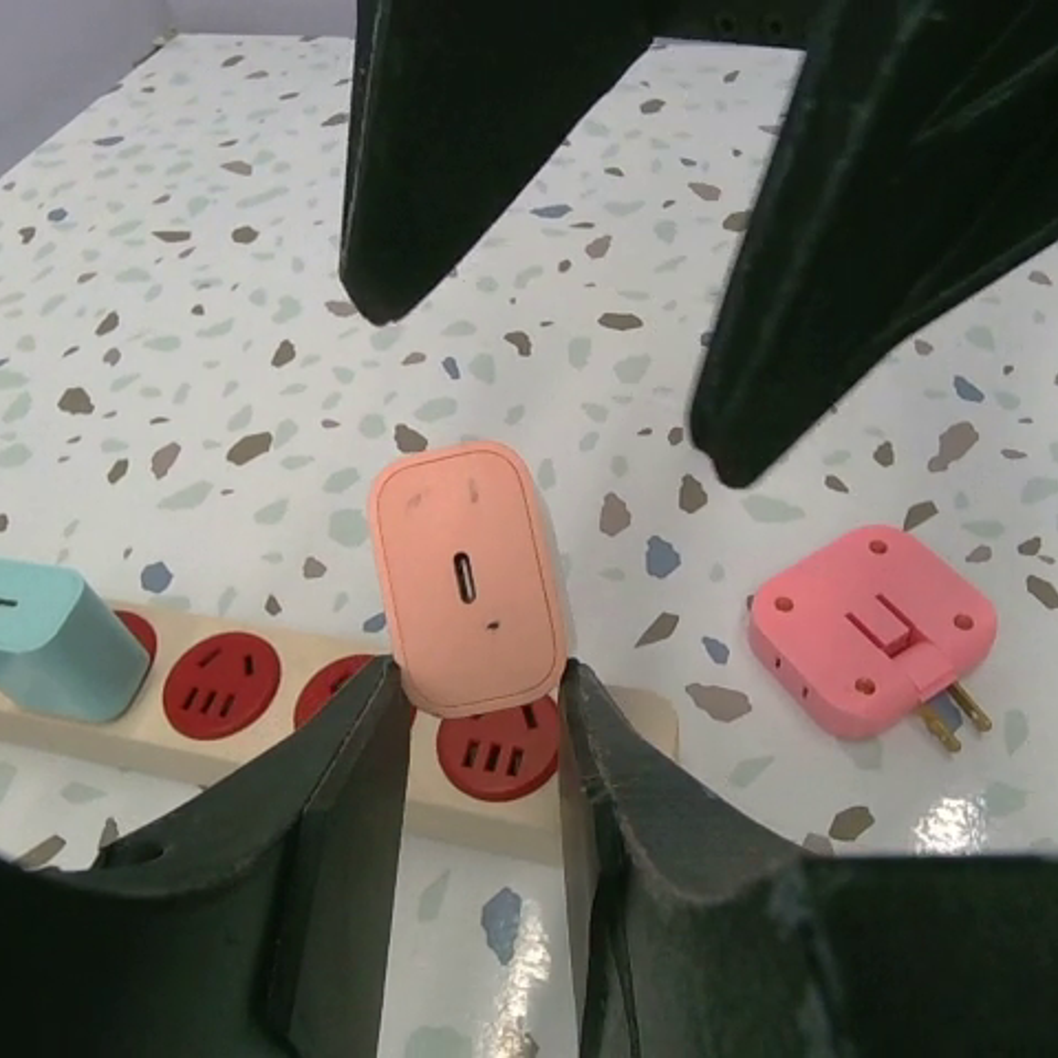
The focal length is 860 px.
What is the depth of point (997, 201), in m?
0.106
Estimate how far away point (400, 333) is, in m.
0.409
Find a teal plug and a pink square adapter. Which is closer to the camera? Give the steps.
Teal plug: at (31, 640), depth ≈ 22.6 cm
Pink square adapter: at (873, 629), depth ≈ 26.5 cm
Comparison: 22.6 < 26.5
Closer: teal plug
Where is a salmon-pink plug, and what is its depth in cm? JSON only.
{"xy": [468, 578], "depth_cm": 13.7}
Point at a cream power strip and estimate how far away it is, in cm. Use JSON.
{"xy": [47, 726], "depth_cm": 26.6}
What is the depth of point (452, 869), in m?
0.250
